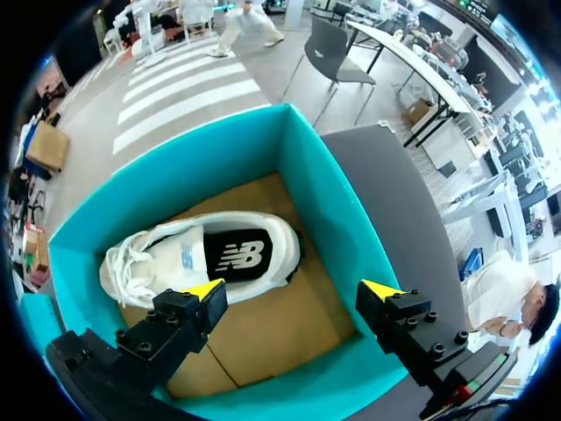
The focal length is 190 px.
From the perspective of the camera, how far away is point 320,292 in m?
0.246

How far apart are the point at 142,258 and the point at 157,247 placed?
2.2 centimetres

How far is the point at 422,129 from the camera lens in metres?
1.041

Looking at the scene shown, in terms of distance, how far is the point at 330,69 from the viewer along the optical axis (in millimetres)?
840

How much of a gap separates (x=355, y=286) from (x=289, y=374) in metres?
0.169

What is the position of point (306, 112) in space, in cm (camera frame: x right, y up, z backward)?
(11.1, 84.1, -134.0)

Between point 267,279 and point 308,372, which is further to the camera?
point 308,372

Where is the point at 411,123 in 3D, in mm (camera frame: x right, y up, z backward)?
(1309, 1019, -1538)

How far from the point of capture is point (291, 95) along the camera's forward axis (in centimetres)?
138.2

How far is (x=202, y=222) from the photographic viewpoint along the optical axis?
0.157 metres

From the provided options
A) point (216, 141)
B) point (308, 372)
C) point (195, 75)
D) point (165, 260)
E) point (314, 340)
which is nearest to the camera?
point (165, 260)

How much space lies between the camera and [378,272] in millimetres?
143

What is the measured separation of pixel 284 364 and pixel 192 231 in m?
0.227

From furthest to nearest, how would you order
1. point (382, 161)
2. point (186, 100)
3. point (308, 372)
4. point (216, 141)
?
point (186, 100)
point (382, 161)
point (308, 372)
point (216, 141)

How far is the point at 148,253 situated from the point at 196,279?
6.4 cm

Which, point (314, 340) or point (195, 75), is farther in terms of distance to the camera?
point (195, 75)

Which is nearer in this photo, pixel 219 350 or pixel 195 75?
pixel 219 350

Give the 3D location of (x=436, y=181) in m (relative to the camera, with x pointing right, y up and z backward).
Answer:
(1.446, 0.349, -1.429)

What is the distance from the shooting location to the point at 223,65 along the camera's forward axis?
55.69 inches

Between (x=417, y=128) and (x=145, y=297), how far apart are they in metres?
2.222

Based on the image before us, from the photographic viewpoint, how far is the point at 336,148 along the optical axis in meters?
0.327

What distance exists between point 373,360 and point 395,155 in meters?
0.389

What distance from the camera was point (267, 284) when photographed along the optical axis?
0.480ft
